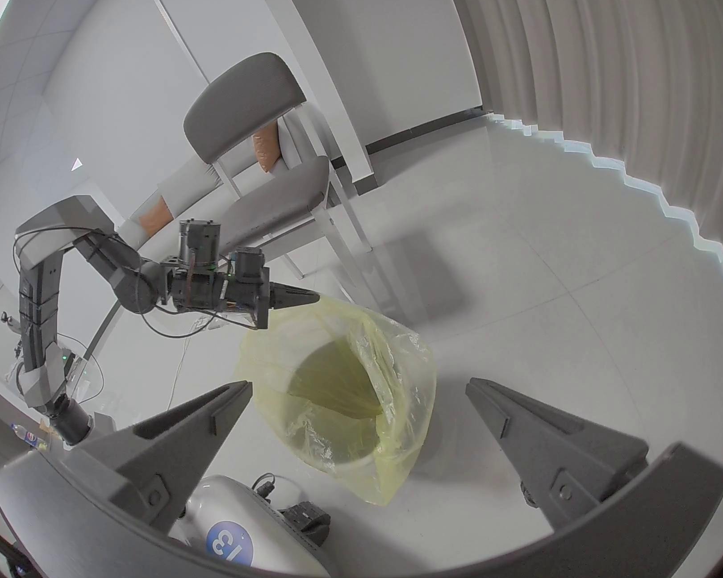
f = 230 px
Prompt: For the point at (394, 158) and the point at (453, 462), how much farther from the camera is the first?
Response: About 1151 millimeters

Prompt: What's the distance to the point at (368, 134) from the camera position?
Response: About 1679 millimeters

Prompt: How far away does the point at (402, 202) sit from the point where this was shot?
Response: About 1101 millimeters

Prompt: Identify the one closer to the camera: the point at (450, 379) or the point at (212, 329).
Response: The point at (450, 379)

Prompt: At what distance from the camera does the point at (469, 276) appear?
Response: About 675 millimeters

